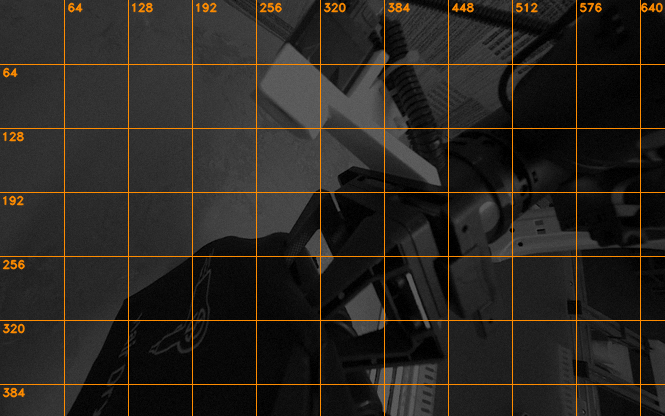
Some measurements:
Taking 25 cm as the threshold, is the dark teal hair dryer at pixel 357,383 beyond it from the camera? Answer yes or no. No
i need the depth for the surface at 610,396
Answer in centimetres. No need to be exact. 70 cm
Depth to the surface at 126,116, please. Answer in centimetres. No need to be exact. 37 cm
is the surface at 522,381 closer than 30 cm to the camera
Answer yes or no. No
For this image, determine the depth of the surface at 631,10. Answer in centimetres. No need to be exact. 10 cm
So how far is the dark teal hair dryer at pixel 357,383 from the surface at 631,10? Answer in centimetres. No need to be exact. 17 cm
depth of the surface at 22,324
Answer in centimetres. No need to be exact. 28 cm
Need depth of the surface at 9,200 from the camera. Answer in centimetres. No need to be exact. 30 cm
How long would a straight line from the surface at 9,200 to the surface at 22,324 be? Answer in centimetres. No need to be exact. 13 cm
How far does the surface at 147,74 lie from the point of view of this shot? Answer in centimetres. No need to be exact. 40 cm
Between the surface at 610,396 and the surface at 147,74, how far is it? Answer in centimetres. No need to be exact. 113 cm
